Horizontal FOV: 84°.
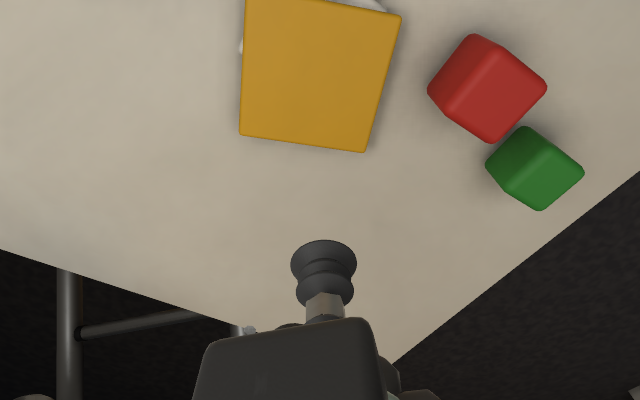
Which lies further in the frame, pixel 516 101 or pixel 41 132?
pixel 41 132

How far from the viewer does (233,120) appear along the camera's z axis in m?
0.334

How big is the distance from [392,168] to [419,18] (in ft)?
0.459

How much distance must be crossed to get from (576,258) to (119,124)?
1.762 metres

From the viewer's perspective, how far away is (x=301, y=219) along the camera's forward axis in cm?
40.4

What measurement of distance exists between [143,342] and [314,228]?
1739 mm

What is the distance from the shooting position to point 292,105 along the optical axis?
0.308m

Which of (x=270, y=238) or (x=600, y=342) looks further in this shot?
(x=600, y=342)

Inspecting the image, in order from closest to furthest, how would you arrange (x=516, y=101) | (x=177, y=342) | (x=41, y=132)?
(x=516, y=101), (x=41, y=132), (x=177, y=342)

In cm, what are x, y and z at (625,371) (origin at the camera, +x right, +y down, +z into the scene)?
(176.2, 98.9, 205.7)

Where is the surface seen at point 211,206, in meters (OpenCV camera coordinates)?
(-0.119, 0.007, 0.390)

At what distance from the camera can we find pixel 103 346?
1.772 meters

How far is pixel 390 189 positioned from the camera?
38.4 centimetres

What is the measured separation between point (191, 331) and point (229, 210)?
1557 millimetres

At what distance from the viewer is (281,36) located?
0.907 ft

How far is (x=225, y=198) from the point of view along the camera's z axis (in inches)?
15.13

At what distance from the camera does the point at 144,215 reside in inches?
15.53

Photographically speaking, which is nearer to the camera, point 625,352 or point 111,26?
point 111,26

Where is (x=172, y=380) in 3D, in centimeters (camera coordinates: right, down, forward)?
(-81.6, 99.8, 197.2)

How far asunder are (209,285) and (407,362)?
1774mm

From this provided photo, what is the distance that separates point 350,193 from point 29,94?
310mm

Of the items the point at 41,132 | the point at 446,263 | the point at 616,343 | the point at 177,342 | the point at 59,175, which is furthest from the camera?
the point at 616,343

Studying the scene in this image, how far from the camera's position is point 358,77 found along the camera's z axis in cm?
29.6
